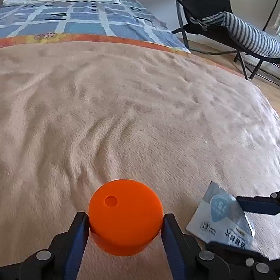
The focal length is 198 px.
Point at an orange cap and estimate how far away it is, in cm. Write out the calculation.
Pixel: (125, 217)
Endpoints: (90, 224), (163, 210)
Size in the image = √((163 − 90)² + (224 − 210)²) = 74 px
True size ≈ 4.4 cm
Distance from the camera = focal length × true size / size in the image = 198 × 4.4 / 74 = 11.8 cm
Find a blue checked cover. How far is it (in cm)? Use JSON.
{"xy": [71, 17], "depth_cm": 55.6}
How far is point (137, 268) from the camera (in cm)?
14.4
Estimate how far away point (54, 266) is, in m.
0.07
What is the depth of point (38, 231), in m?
0.14
